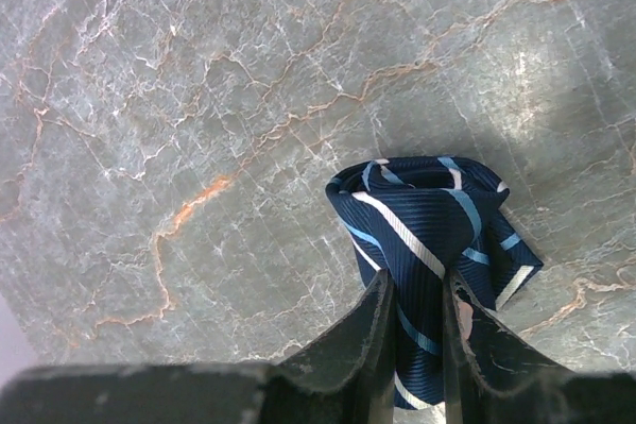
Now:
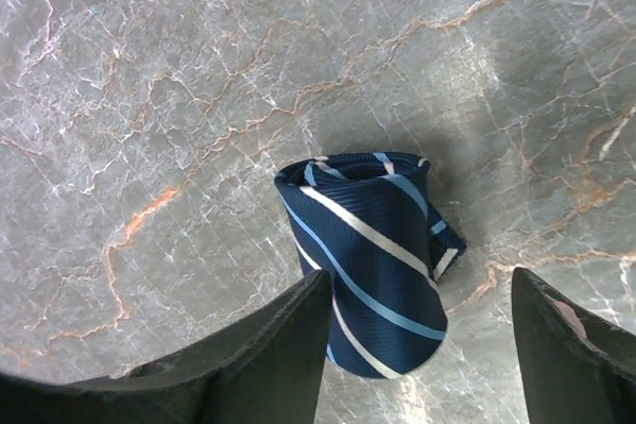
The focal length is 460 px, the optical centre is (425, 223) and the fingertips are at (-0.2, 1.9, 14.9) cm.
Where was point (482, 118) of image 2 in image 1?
[587, 112]
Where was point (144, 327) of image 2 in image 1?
[189, 320]
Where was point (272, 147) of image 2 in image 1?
[335, 137]
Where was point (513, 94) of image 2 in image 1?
[630, 83]
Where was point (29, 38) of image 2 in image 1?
[86, 14]
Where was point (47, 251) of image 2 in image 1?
[97, 236]
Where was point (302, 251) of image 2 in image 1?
[361, 252]
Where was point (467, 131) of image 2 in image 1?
[568, 126]
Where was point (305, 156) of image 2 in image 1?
[371, 149]
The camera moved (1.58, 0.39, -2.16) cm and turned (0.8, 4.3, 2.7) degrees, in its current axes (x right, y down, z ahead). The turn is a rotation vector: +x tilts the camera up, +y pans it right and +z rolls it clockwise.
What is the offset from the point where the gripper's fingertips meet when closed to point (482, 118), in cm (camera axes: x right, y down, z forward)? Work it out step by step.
Same point in image 1: (587, 112)
Lens distortion: small
With the camera's turn undone = (587, 112) rotated by (-0.8, -4.3, -2.7) degrees = (544, 115)
Shift in x = 544 - 482 = 62 px
Pixels from centre = 544 - 425 = 119 px
Depth = (focal length * move right - pixels from centre * move ahead) / shift = (460 * 1.58 - 119 * (-2.16)) / 62 = (726.8 - (-257.04)) / 62 = 983.84 / 62 = 15.9 cm
Right of the camera = (x - centre x) * depth / focal length = (482 - 425) * 15.9 / 460 = 2.0 cm
Down from the camera = (y - centre y) * depth / focal length = (118 - 223) * 15.9 / 460 = -3.6 cm
Offset = (right, down, depth) - fingertips = (2.0, -3.6, 15.9) - (-0.2, 1.9, 14.9) = (2.2, -5.5, 1.0) cm
Would closing now pinch that exact spot? no
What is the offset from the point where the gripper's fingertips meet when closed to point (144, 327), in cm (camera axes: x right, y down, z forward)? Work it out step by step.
Same point in image 1: (189, 320)
Lens distortion: small
With the camera's turn undone = (189, 320) rotated by (-0.8, -4.3, -2.7) degrees = (148, 343)
Shift in y = 343 - 327 = 16 px
Pixels from centre = 343 - 223 = 120 px
Depth = (focal length * move down - pixels from centre * move ahead) / shift = (460 * 0.39 - 120 * (-2.16)) / 16 = (179.4 - (-259.2)) / 16 = 438.6 / 16 = 27.4 cm
Right of the camera ≈ -16.9 cm
Down from the camera ≈ 6.3 cm
Offset = (right, down, depth) - fingertips = (-16.9, 6.3, 27.4) - (-0.2, 1.9, 14.9) = (-16.7, 4.4, 12.5) cm
Would closing now pinch that exact spot? no
